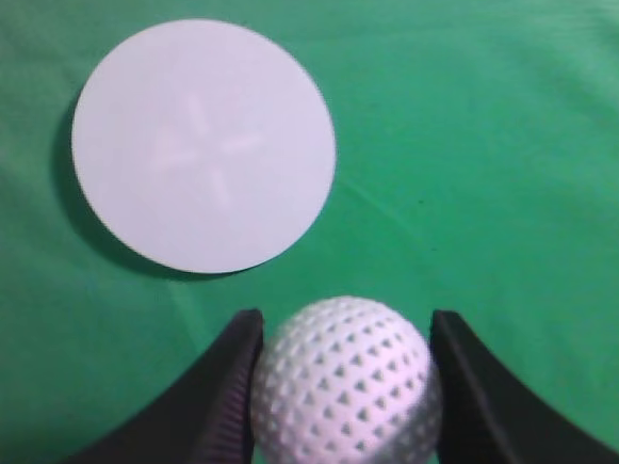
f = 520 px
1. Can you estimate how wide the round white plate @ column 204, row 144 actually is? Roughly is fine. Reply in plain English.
Probably around 0.12 meters.
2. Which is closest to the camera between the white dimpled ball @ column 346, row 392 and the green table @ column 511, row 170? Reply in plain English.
The nearer one is the white dimpled ball.
